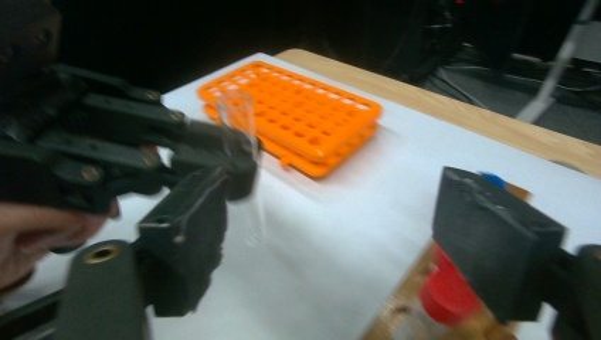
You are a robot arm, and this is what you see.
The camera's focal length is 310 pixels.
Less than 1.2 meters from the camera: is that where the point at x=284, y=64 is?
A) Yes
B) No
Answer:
A
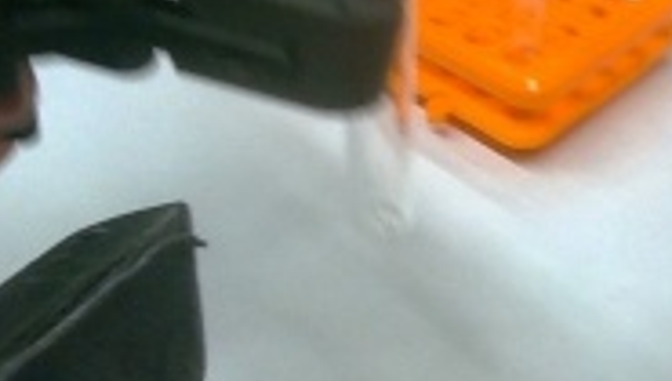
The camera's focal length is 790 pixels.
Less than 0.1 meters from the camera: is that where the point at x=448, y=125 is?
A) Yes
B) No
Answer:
B
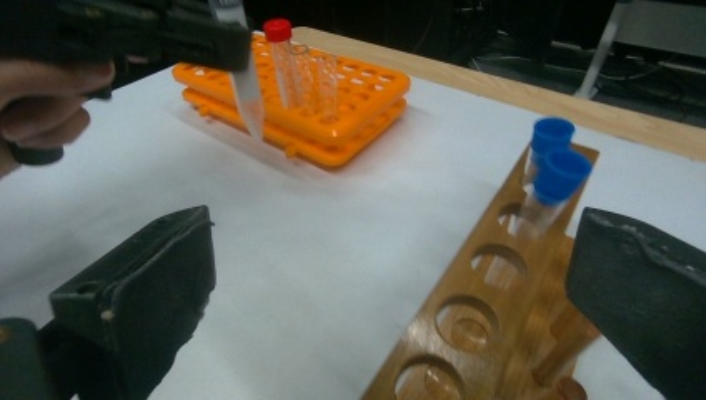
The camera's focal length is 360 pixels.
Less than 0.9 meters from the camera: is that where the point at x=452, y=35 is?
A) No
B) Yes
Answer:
A
